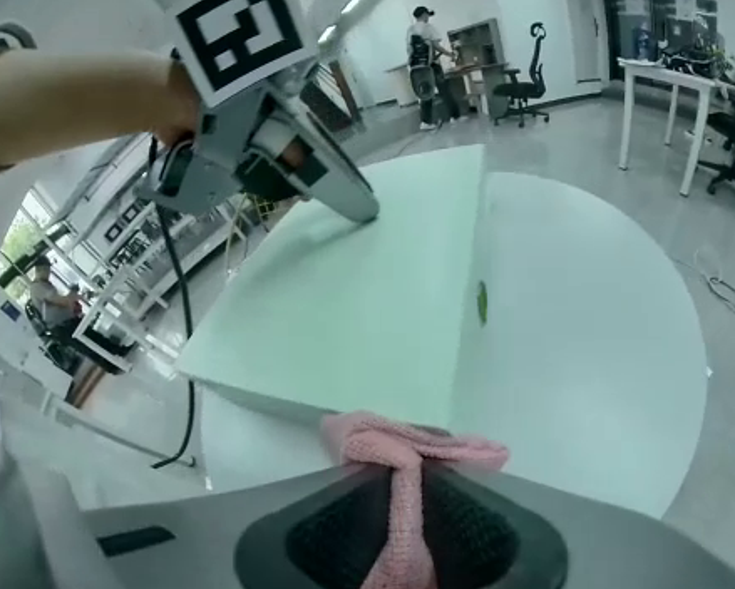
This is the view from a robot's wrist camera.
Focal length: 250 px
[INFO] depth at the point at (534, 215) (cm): 24.1
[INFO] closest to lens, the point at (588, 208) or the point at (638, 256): point at (638, 256)
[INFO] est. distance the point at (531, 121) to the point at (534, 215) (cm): 338.7
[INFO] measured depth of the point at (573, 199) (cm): 23.2
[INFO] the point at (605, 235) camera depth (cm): 18.6
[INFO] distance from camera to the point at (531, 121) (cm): 238.3
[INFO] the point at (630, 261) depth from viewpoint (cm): 15.6
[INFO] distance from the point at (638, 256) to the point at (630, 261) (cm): 1.2
